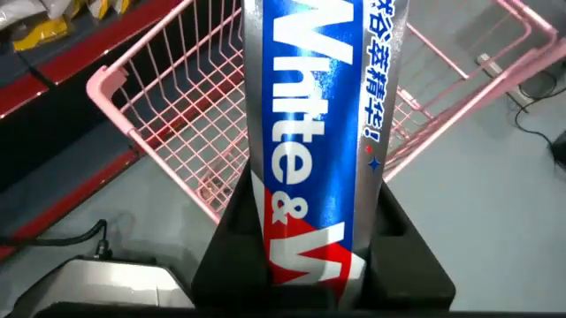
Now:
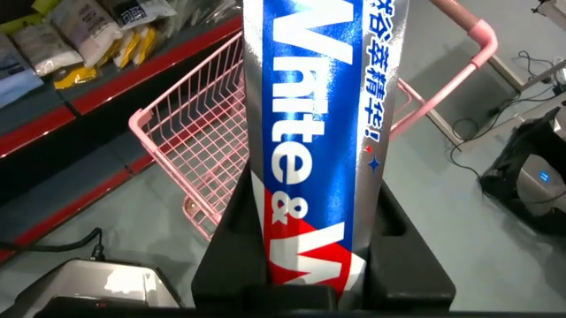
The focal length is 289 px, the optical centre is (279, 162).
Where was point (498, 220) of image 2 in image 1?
out of view
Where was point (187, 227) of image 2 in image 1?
[203, 215]
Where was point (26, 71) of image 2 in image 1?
out of view
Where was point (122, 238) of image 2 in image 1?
[134, 228]
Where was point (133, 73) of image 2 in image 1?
[115, 27]
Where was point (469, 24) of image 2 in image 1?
out of view
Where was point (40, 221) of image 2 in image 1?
[39, 212]
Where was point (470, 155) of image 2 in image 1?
[540, 118]
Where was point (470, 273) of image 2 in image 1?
[540, 259]
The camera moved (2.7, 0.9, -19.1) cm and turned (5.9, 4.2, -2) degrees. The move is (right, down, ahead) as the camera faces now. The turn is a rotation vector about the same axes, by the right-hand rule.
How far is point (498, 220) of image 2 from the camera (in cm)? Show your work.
In image 1: out of view, so can't triangulate
Estimated depth ≈ 143.5 cm
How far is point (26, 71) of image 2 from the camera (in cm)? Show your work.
In image 1: out of view, so can't triangulate
Estimated depth ≈ 69.1 cm
